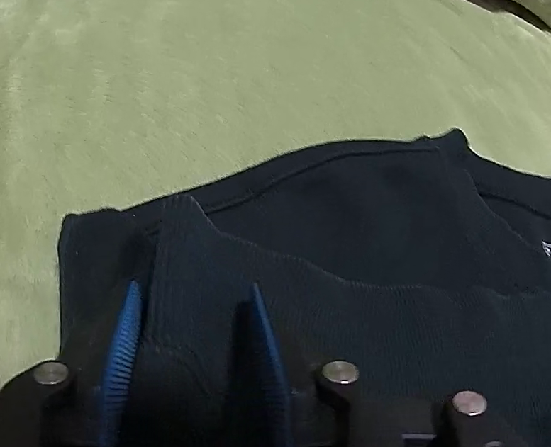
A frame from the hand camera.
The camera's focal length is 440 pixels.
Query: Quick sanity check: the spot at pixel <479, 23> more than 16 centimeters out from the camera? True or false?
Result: true
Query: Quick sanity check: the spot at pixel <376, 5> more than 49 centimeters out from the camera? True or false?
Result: false
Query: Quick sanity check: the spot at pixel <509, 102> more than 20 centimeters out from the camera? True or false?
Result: true
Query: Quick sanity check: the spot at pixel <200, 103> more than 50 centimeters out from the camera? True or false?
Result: false
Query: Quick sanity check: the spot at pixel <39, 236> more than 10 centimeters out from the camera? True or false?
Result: true
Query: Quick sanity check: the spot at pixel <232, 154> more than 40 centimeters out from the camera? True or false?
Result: false
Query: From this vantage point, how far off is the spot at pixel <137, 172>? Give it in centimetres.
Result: ~17.8 centimeters
